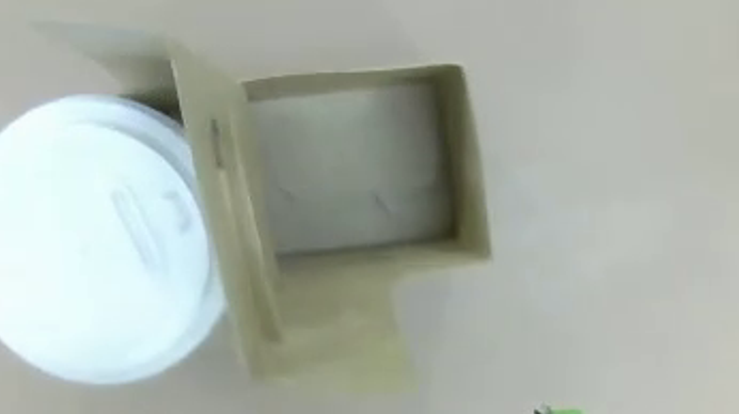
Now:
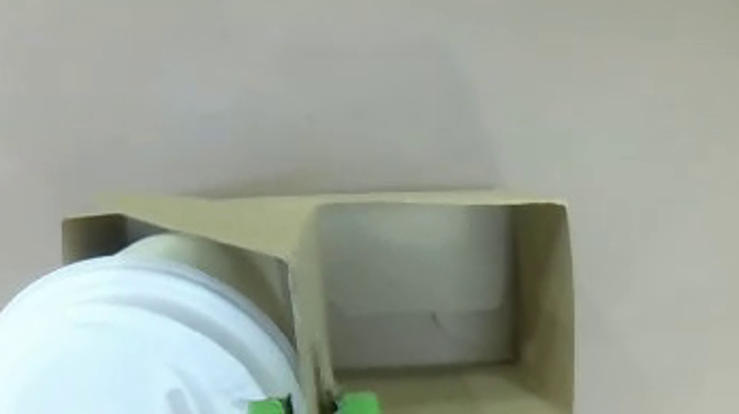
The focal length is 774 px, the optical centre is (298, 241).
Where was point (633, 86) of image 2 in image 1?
out of view
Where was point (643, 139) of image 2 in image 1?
out of view
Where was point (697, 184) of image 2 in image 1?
out of view
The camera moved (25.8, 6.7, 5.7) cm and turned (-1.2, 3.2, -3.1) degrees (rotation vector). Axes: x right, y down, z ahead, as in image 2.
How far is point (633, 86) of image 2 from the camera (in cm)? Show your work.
In image 1: out of view, so can't triangulate
Estimated depth: about 34.6 cm
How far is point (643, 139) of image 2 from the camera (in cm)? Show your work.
In image 1: out of view, so can't triangulate
Estimated depth: about 34.9 cm
